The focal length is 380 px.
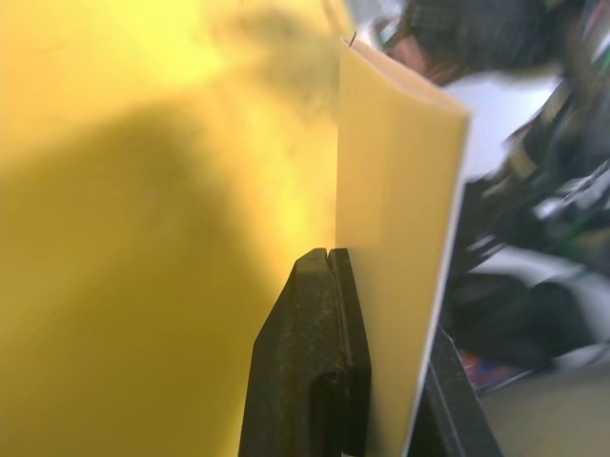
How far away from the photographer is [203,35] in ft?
0.49

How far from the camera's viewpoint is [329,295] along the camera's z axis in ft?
0.22

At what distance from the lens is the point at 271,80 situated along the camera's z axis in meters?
0.18

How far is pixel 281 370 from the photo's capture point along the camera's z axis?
59 millimetres

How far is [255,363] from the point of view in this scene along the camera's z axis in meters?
0.06

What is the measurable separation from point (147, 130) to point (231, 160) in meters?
0.04

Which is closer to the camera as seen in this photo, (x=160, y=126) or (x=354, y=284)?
(x=354, y=284)

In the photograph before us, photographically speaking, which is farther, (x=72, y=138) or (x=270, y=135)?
(x=270, y=135)

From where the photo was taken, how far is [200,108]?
0.13 metres

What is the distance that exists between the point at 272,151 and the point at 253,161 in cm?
1.6

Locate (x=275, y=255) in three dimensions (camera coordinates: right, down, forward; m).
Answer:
(-0.011, 0.012, 0.145)

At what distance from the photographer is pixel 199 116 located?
13.3 centimetres

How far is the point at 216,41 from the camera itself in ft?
0.51

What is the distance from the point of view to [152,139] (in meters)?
0.11

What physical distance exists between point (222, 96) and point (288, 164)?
0.138 ft

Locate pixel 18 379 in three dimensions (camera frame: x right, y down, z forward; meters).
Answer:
(-0.053, 0.029, 0.070)

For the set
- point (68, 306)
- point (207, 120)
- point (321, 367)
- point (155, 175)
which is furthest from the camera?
point (207, 120)

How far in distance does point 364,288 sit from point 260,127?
118mm

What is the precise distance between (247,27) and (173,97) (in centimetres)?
7.6

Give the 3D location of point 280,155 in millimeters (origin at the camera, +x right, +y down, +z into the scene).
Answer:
(-11, -30, 170)

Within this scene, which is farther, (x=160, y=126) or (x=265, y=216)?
(x=265, y=216)

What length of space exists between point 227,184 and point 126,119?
40 mm

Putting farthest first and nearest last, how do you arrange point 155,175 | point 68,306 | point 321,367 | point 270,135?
point 270,135, point 155,175, point 68,306, point 321,367
